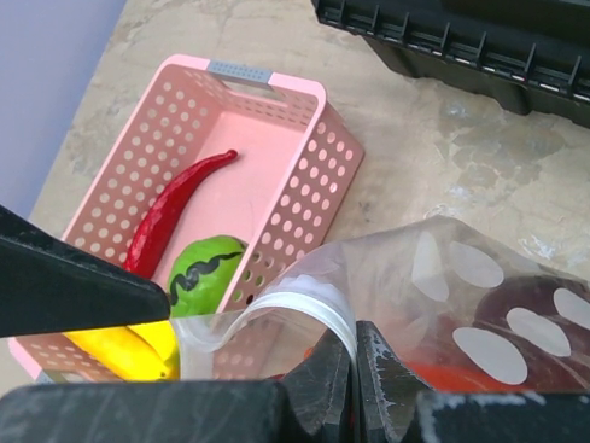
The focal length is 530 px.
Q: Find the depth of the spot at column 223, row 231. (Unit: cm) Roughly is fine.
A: 50cm
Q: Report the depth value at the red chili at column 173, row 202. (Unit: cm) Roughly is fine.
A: 53cm
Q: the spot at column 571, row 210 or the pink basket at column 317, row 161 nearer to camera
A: the spot at column 571, row 210
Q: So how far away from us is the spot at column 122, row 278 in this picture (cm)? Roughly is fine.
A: 18cm
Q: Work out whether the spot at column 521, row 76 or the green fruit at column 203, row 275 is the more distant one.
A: the green fruit at column 203, row 275
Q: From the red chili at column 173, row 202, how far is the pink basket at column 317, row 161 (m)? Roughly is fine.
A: 0.20m
